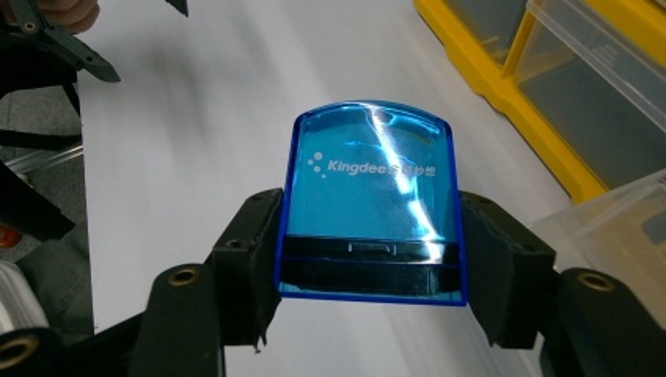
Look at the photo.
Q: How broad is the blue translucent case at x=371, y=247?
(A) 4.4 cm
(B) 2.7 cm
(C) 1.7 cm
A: A
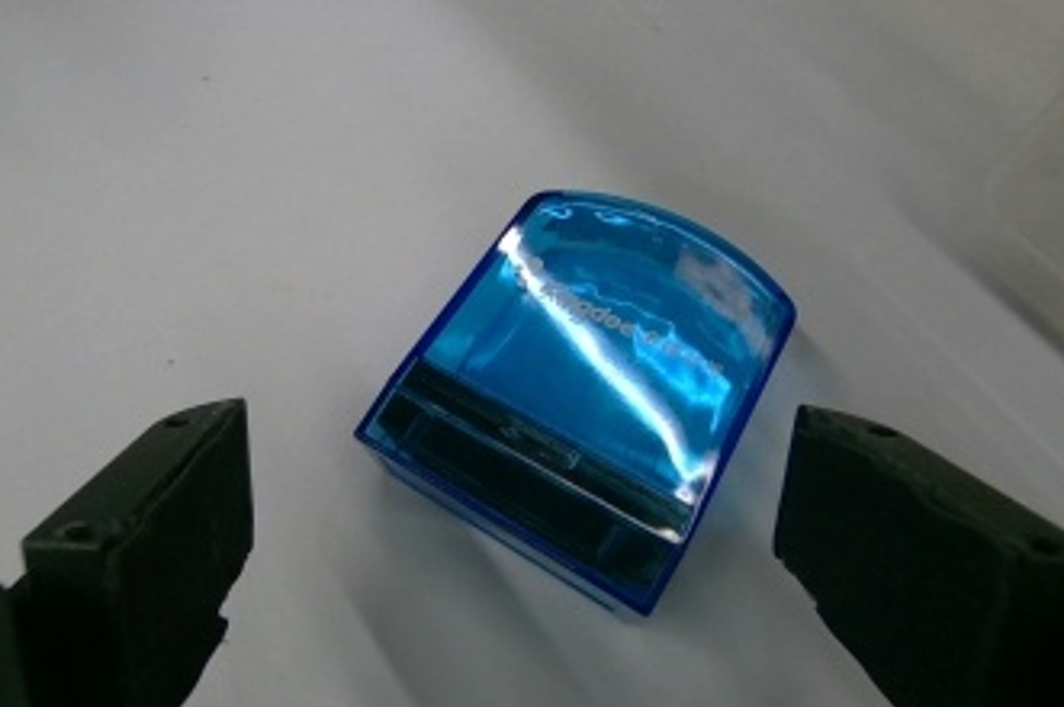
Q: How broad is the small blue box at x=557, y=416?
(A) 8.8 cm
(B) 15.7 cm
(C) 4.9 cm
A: C
